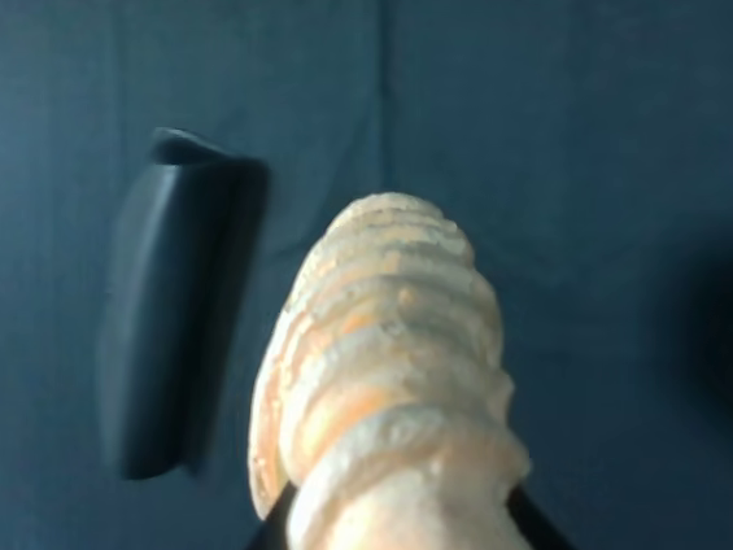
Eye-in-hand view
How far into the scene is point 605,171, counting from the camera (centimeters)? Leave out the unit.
25.7
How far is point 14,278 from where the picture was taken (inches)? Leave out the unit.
21.2
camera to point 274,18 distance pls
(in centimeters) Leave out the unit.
34.9
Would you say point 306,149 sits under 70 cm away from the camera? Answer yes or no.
yes
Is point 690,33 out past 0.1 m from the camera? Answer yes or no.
yes
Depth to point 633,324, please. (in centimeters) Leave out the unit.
25.6
